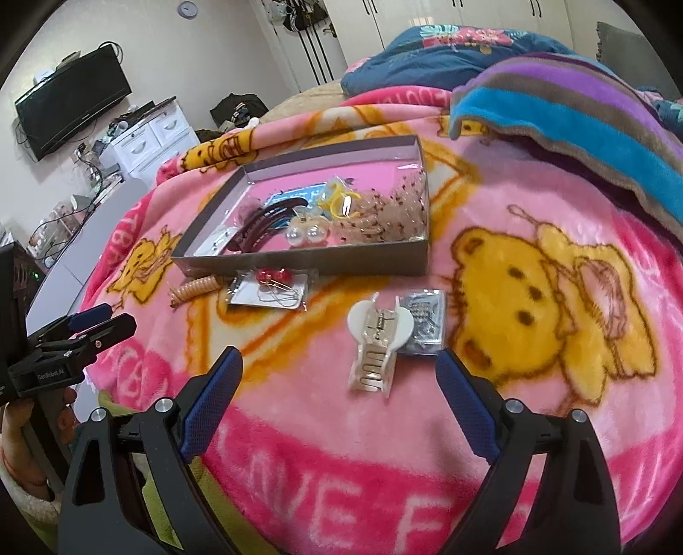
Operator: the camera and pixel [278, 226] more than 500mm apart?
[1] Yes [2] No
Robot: 2
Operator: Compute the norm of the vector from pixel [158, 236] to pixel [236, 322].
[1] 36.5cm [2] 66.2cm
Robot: 1
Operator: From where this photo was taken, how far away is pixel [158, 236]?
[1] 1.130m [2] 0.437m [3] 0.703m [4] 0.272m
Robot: 2
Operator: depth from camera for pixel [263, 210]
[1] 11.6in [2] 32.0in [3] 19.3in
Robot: 1
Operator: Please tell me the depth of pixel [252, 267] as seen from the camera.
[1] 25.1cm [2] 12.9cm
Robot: 1
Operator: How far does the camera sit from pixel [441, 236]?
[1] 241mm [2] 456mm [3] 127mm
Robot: 1
